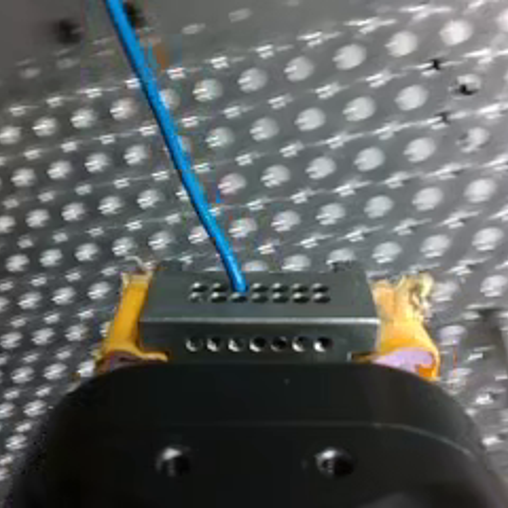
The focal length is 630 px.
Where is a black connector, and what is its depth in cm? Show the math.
Position in the image: (259, 303)
Opposite edges: (140, 311), (375, 314)
Span in pixels = √((375 - 140)² + (314 - 311)²) = 235 px
Physical span ≈ 4.3 cm
Distance from the camera = focal length × physical span / span in pixels = 630 × 4.3 / 235 = 11.5 cm
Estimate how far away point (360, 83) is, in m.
0.250
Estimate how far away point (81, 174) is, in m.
0.294
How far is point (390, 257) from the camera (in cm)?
26.9
